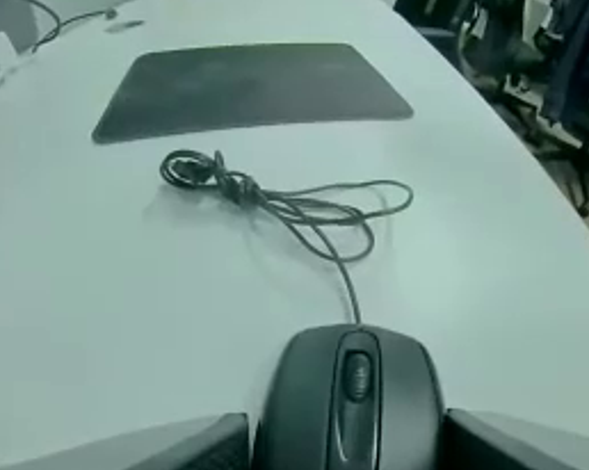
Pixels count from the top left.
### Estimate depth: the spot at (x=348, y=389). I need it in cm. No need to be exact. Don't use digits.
ten centimetres

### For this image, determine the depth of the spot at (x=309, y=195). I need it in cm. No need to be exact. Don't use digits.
twenty centimetres

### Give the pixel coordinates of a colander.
not in view

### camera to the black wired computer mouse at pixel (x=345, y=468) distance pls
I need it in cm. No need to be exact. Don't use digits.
nine centimetres

